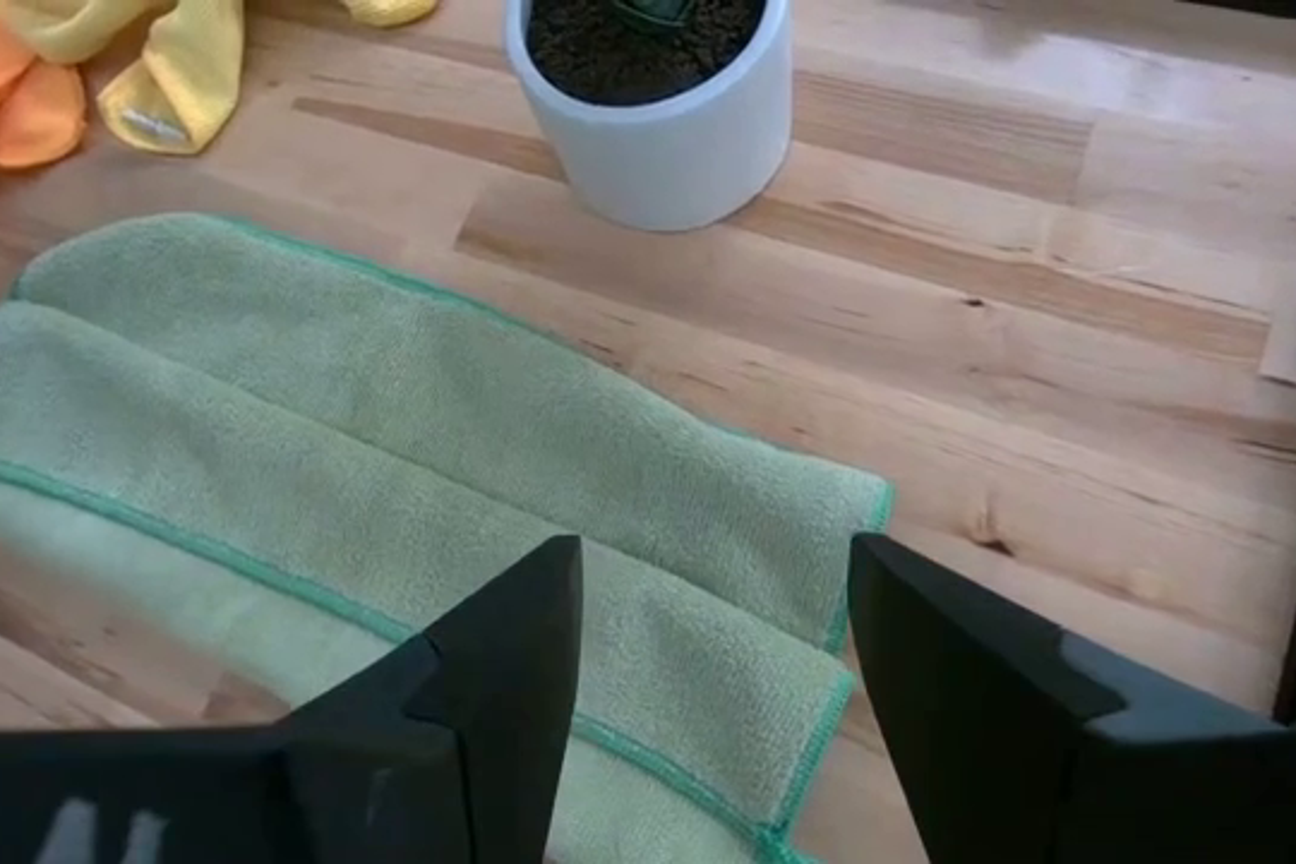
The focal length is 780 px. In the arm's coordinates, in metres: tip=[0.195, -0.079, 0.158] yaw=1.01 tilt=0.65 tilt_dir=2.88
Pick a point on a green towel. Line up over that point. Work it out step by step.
Green towel: at (248, 423)
Going straight down, the gripper lands at: (792, 610)
Gap right in the image ≈ -0.227 m
Gap up in the image ≈ 0.079 m
Image right, in the arm's axes = (cos(yaw), sin(yaw)) = (cos(1.01), sin(1.01)) = (0.532, 0.847)
Image up, in the arm's axes = (-sin(yaw), cos(yaw)) = (-0.847, 0.532)
Move = gap right · image right + gap up · image up = -0.227 · (0.532, 0.847) + 0.079 · (-0.847, 0.532) = (-0.188, -0.150) m
New position = tip + move = (0.195, -0.079) + (-0.188, -0.150) = (0.007, -0.229) m
Distance to move = √((-0.188)² + (-0.150)²) = 0.241 m
Lined up already (within 0.02 m)? 0.241 ≥ 0.02, so no
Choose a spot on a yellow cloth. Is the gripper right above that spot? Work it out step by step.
Yellow cloth: at (169, 99)
Going straight down, the gripper lands at: (792, 610)
Gap right in the image ≈ -0.278 m
Gap up in the image ≈ 0.235 m
Image right, in the arm's axes = (cos(yaw), sin(yaw)) = (cos(1.01), sin(1.01)) = (0.532, 0.847)
Image up, in the arm's axes = (-sin(yaw), cos(yaw)) = (-0.847, 0.532)
Move = gap right · image right + gap up · image up = -0.278 · (0.532, 0.847) + 0.235 · (-0.847, 0.532) = (-0.347, -0.110) m
New position = tip + move = (0.195, -0.079) + (-0.347, -0.110) = (-0.152, -0.189) m
Distance to move = √((-0.347)² + (-0.110)²) = 0.364 m
Lined up (within 0.02 m)? 0.364 ≥ 0.02, so no
